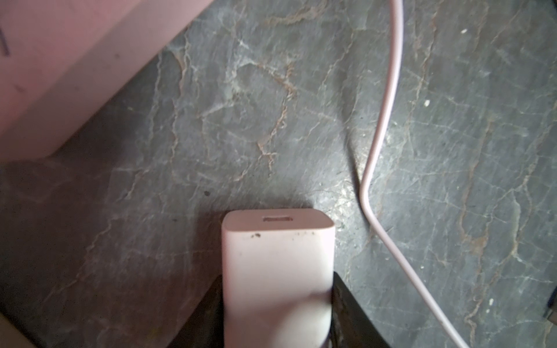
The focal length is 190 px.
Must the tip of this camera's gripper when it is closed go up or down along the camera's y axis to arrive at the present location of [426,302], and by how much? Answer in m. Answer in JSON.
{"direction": "down", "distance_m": 0.022}

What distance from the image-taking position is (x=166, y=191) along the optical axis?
0.090 metres

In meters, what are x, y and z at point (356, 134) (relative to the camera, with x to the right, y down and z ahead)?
(0.040, -0.018, 0.099)

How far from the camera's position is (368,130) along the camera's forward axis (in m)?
0.100

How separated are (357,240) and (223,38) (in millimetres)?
114

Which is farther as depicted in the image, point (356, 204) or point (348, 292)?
point (356, 204)

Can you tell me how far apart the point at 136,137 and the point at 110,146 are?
1.1 centimetres

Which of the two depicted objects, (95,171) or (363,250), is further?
(363,250)

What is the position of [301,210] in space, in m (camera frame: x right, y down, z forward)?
(0.012, 0.017, 0.096)

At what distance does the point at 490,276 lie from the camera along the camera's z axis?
12.1 centimetres

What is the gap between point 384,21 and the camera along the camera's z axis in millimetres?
94

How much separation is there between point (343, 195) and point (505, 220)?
10.6cm

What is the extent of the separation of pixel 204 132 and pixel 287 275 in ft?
0.220

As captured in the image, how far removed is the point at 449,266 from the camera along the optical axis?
0.116 metres

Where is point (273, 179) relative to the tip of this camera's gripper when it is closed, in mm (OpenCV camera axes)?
(-2, -47, 1)

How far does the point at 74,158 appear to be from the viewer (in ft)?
0.274

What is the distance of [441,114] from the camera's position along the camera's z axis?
0.104m

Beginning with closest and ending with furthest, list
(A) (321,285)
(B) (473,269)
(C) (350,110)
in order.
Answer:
(A) (321,285), (C) (350,110), (B) (473,269)

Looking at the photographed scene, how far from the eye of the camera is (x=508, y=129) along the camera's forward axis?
0.111 m

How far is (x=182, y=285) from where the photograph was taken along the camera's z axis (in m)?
0.096

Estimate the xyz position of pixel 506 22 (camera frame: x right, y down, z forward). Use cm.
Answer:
(12.1, -7.4, 10.3)

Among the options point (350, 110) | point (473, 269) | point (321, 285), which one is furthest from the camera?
point (473, 269)

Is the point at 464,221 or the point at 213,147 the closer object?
the point at 213,147

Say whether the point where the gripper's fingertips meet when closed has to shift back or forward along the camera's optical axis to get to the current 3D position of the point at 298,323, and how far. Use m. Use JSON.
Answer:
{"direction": "back", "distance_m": 0.019}

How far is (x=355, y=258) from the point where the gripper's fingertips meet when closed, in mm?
45

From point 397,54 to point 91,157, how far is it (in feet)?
0.484

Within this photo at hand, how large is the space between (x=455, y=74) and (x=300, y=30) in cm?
8.5
